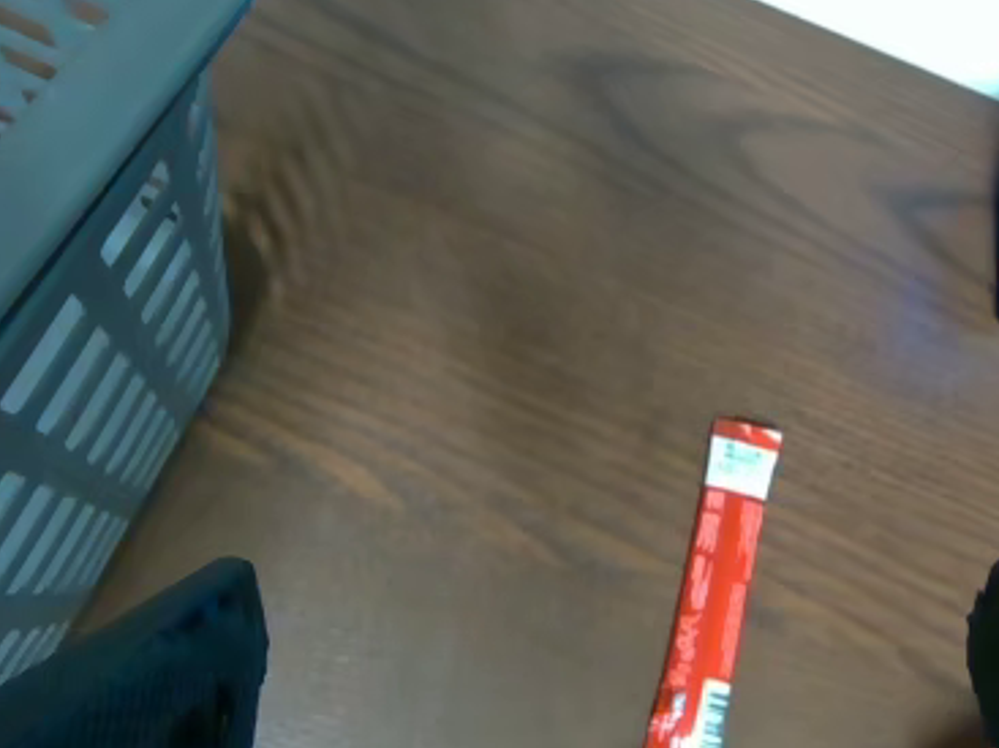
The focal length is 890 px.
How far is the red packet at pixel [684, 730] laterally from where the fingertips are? 1 inch to the right
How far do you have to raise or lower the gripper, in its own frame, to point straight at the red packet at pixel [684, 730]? down 26.5 centimeters
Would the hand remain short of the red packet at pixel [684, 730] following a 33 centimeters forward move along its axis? nope
